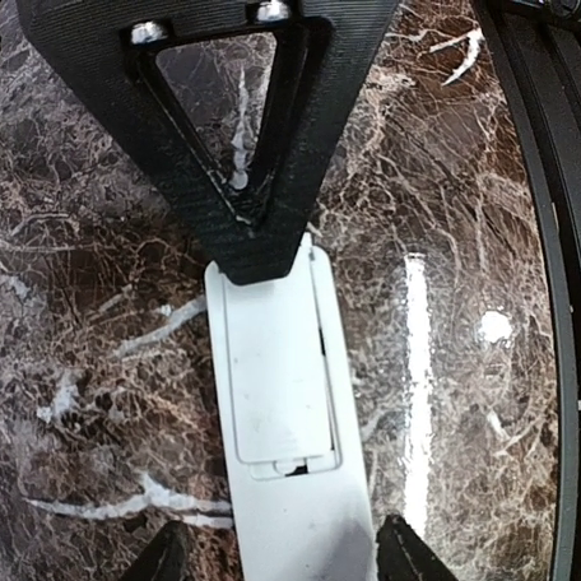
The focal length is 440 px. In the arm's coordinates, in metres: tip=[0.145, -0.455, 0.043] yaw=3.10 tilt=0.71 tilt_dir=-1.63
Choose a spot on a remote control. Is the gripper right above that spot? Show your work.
Remote control: at (286, 382)
Where the gripper would land: (284, 530)
Error right in the image ≈ 0.001 m
Error up in the image ≈ 0.038 m
Image right, in the arm's axes = (cos(yaw), sin(yaw)) = (cos(3.10), sin(3.10)) = (-0.999, 0.042)
Image up, in the arm's axes = (-sin(yaw), cos(yaw)) = (-0.042, -0.999)
Move = error right × image right + error up × image up = 0.001 × (-0.999, 0.042) + 0.038 × (-0.042, -0.999) = (-0.003, -0.038) m
New position = tip + move = (0.145, -0.455) + (-0.003, -0.038) = (0.142, -0.493) m
Distance to move = √((-0.003)² + (-0.038)²) = 0.038 m
Lined up (within 0.02 m)? 0.038 ≥ 0.02, so no
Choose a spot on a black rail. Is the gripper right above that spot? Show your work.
Black rail: at (570, 319)
Where the gripper would land: (284, 530)
Error right in the image ≈ 0.108 m
Error up in the image ≈ 0.060 m
Image right, in the arm's axes = (cos(yaw), sin(yaw)) = (cos(3.10), sin(3.10)) = (-0.999, 0.042)
Image up, in the arm's axes = (-sin(yaw), cos(yaw)) = (-0.042, -0.999)
Move = error right × image right + error up × image up = 0.108 × (-0.999, 0.042) + 0.060 × (-0.042, -0.999) = (-0.110, -0.055) m
New position = tip + move = (0.145, -0.455) + (-0.110, -0.055) = (0.035, -0.510) m
Distance to move = √((-0.110)² + (-0.055)²) = 0.123 m
Lined up (within 0.02 m)? 0.123 ≥ 0.02, so no
